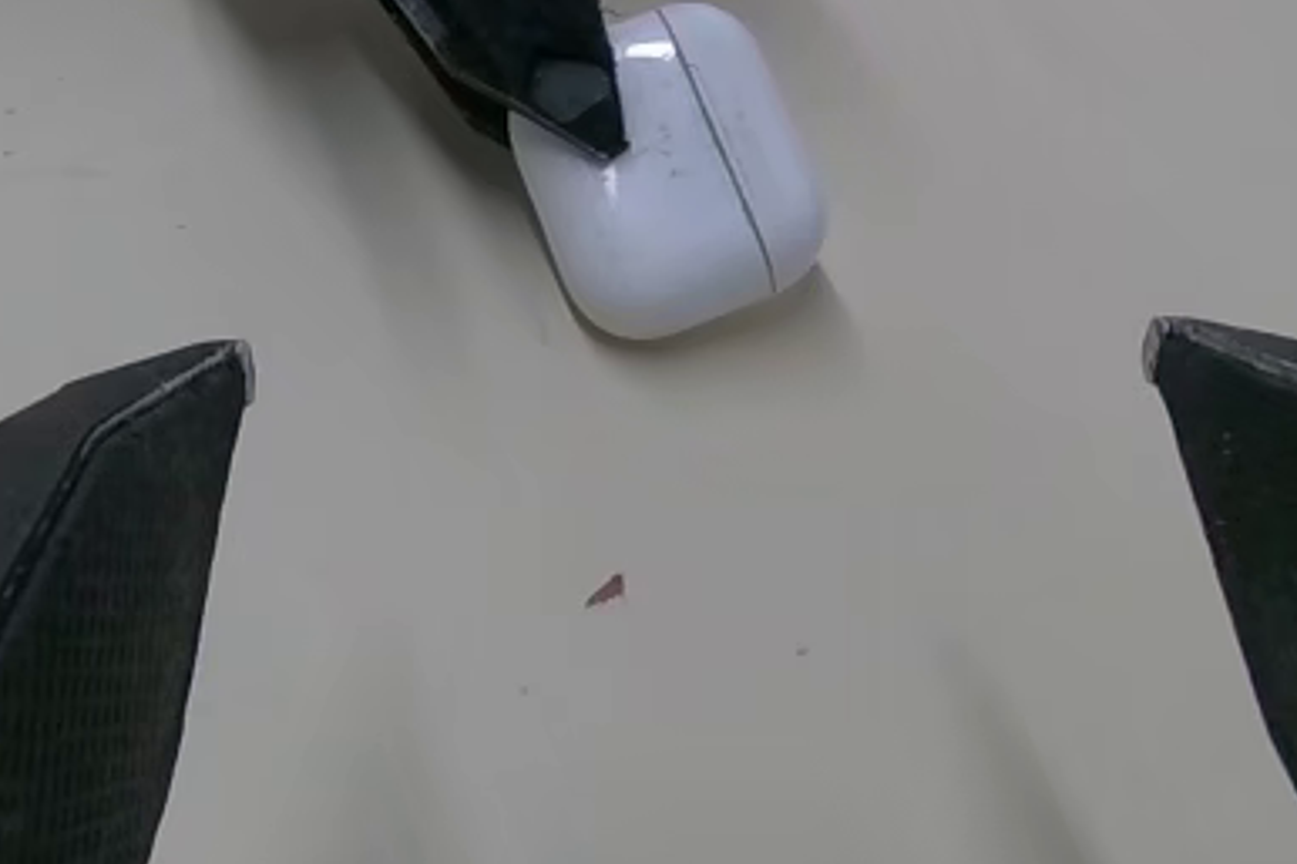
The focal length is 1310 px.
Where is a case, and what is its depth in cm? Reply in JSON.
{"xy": [687, 216], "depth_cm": 21.4}
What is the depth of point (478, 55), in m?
0.214
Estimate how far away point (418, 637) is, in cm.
18.5
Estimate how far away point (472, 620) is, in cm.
18.7
